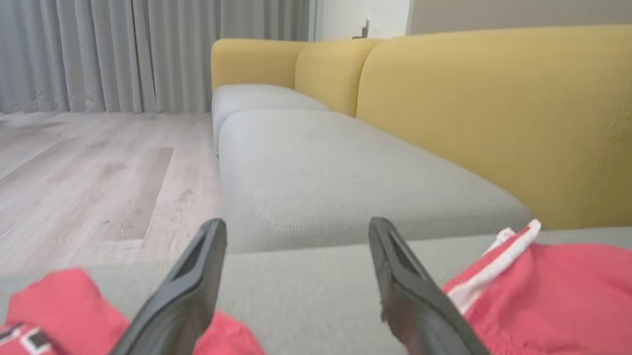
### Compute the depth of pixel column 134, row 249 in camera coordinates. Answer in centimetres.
Estimated at 105.6 centimetres.

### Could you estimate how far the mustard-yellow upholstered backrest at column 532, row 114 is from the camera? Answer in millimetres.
I'd estimate 770 millimetres.

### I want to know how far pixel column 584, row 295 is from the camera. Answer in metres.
I'd say 0.304 metres.

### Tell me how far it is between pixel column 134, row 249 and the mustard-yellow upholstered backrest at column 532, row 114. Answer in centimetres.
Close to 110.3 centimetres.

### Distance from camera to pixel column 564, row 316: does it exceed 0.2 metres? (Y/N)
Y

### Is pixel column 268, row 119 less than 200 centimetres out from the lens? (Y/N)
Y

